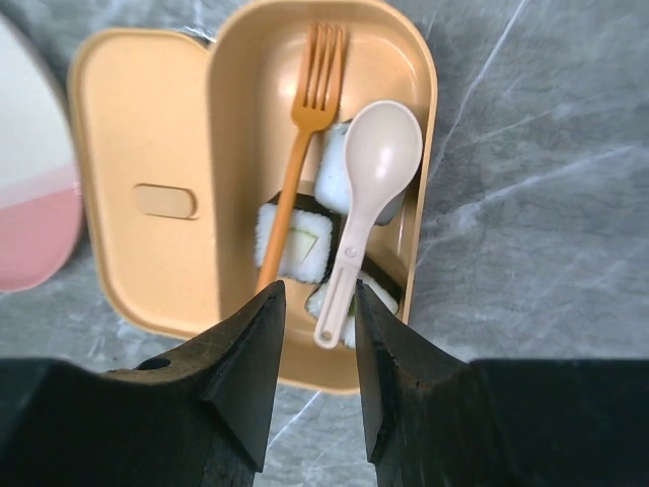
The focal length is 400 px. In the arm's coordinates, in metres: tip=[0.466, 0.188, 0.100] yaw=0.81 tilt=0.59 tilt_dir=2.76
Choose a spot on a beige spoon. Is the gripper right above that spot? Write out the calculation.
Beige spoon: at (383, 144)
Where the gripper would land: (343, 251)
Offset right in the picture: about 0.017 m
Offset up in the picture: about 0.050 m
Picture right, in the arm's axes = (cos(yaw), sin(yaw)) = (cos(0.81), sin(0.81)) = (0.689, 0.724)
Picture up, in the arm's axes = (-sin(yaw), cos(yaw)) = (-0.724, 0.689)
Move = offset right * picture right + offset up * picture up = 0.017 * (0.689, 0.724) + 0.050 * (-0.724, 0.689) = (-0.024, 0.047) m
New position = tip + move = (0.466, 0.188) + (-0.024, 0.047) = (0.442, 0.235) m
Length of the move = sqrt((-0.024)^2 + 0.047^2) = 0.053 m
Lined up (within 0.02 m)? 0.053 >= 0.02, so no
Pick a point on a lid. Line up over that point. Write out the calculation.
Lid: at (136, 78)
Where the gripper would land: (343, 251)
Offset right in the picture: about -0.125 m
Offset up in the picture: about 0.079 m
Picture right, in the arm's axes = (cos(yaw), sin(yaw)) = (cos(0.81), sin(0.81)) = (0.689, 0.724)
Picture up, in the arm's axes = (-sin(yaw), cos(yaw)) = (-0.724, 0.689)
Move = offset right * picture right + offset up * picture up = -0.125 * (0.689, 0.724) + 0.079 * (-0.724, 0.689) = (-0.143, -0.036) m
New position = tip + move = (0.466, 0.188) + (-0.143, -0.036) = (0.323, 0.152) m
Length of the move = sqrt((-0.143)^2 + (-0.036)^2) = 0.147 m
Lined up before moving (within 0.02 m)? 0.147 >= 0.02, so no
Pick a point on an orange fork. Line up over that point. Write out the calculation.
Orange fork: at (316, 101)
Where the gripper would land: (343, 251)
Offset right in the picture: about -0.021 m
Offset up in the picture: about 0.067 m
Picture right, in the arm's axes = (cos(yaw), sin(yaw)) = (cos(0.81), sin(0.81)) = (0.689, 0.724)
Picture up, in the arm's axes = (-sin(yaw), cos(yaw)) = (-0.724, 0.689)
Move = offset right * picture right + offset up * picture up = -0.021 * (0.689, 0.724) + 0.067 * (-0.724, 0.689) = (-0.063, 0.031) m
New position = tip + move = (0.466, 0.188) + (-0.063, 0.031) = (0.403, 0.219) m
Length of the move = sqrt((-0.063)^2 + 0.031^2) = 0.070 m
Lined up before moving (within 0.02 m)? 0.070 >= 0.02, so no
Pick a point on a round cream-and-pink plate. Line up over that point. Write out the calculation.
Round cream-and-pink plate: at (42, 205)
Where the gripper would land: (343, 251)
Offset right in the picture: about -0.213 m
Offset up in the picture: about 0.003 m
Picture right, in the arm's axes = (cos(yaw), sin(yaw)) = (cos(0.81), sin(0.81)) = (0.689, 0.724)
Picture up, in the arm's axes = (-sin(yaw), cos(yaw)) = (-0.724, 0.689)
Move = offset right * picture right + offset up * picture up = -0.213 * (0.689, 0.724) + 0.003 * (-0.724, 0.689) = (-0.149, -0.152) m
New position = tip + move = (0.466, 0.188) + (-0.149, -0.152) = (0.317, 0.036) m
Length of the move = sqrt((-0.149)^2 + (-0.152)^2) = 0.213 m
Lined up before moving (within 0.02 m)? 0.213 >= 0.02, so no
